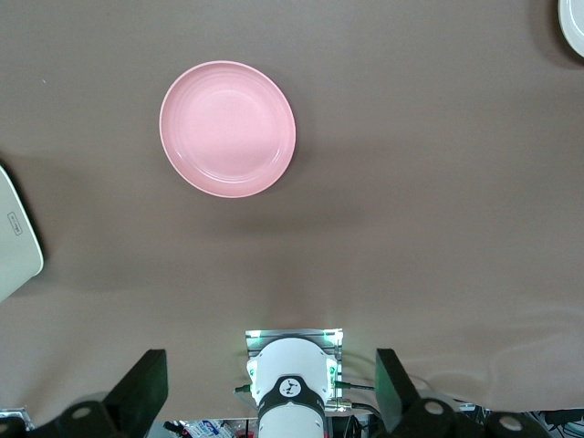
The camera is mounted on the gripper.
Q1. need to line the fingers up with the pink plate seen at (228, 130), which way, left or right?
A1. Hmm, left.

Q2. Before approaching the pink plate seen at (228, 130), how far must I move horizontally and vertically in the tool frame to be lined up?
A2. It's 0.091 m left and 0.170 m up.

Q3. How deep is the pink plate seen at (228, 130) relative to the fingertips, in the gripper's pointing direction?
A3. About 0.388 m, forward only.

